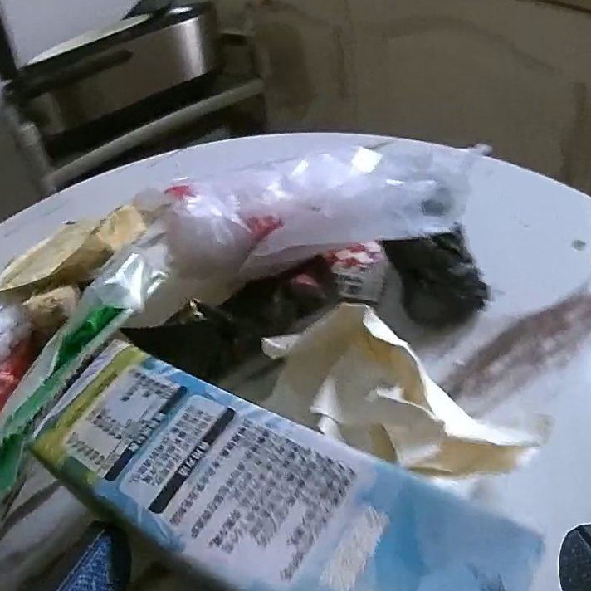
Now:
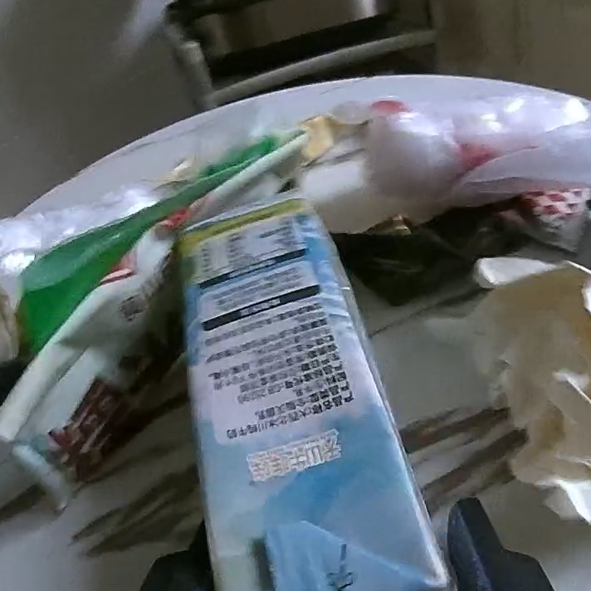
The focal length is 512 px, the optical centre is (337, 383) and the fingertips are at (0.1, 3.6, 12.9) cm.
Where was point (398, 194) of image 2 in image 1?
[195, 276]
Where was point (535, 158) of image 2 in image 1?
[315, 222]
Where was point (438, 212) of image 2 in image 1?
[237, 288]
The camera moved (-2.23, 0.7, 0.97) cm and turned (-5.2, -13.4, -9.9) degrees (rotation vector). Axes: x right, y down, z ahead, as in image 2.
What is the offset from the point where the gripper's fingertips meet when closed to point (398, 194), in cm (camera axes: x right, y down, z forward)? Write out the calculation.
Match in image 1: (195, 276)
Lens distortion: too large to triangulate
Depth by eye ≈ 16.8 cm
Right of the camera ≈ 2.1 cm
Down from the camera ≈ -6.5 cm
From the fingertips = (right, down, depth) − fingertips = (2.1, -6.5, 16.8) − (0.1, 3.6, 12.9) = (2.0, -10.1, 3.9) cm
If I closed now, would that point be between the fingertips? no
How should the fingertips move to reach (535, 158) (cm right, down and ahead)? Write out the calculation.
Match in image 1: (315, 222)
Lens distortion: too large to triangulate
Depth by eye ≈ 13.5 cm
Right of the camera ≈ 6.0 cm
Down from the camera ≈ -6.8 cm
From the fingertips = (right, down, depth) − fingertips = (6.0, -6.8, 13.5) − (0.1, 3.6, 12.9) = (5.9, -10.4, 0.6) cm
If I closed now, would that point be between the fingertips? no
